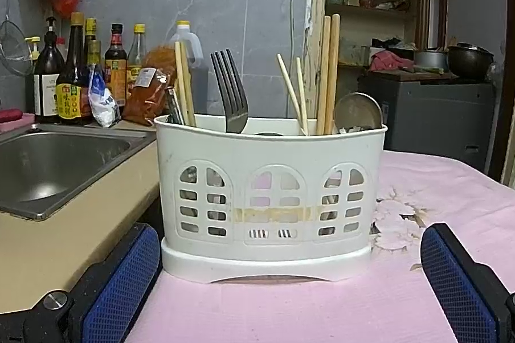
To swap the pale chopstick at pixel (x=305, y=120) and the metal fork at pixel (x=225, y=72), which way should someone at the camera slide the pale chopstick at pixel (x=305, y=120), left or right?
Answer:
Left
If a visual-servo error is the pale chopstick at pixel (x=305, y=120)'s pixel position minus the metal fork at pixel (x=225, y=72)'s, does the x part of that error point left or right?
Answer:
Right
